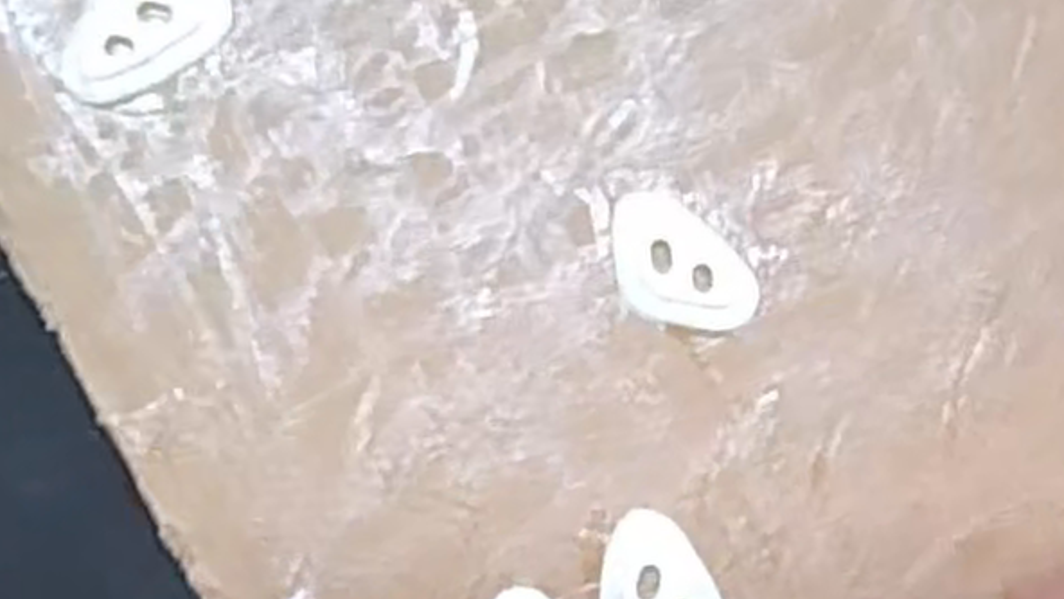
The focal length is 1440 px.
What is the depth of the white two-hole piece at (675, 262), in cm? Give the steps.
Opposite edges: (614, 204), (753, 319)
Actual size ≈ 2.8 cm
Apparent size = √((753 − 614)² + (319 − 204)²) = 180 px
Depth = focal length × actual size ÷ apparent size = 1440 × 2.8 ÷ 180 = 22.4 cm
